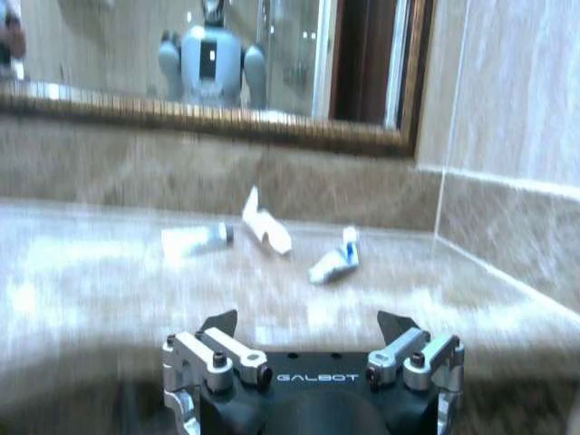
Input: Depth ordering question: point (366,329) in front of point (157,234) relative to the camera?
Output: yes
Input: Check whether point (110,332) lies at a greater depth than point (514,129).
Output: no
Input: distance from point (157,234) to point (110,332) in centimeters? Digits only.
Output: 27
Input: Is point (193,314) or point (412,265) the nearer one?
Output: point (193,314)
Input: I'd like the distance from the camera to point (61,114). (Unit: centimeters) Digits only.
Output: 59
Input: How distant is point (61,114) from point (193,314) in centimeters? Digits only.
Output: 50
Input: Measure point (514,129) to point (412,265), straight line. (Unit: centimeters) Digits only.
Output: 26
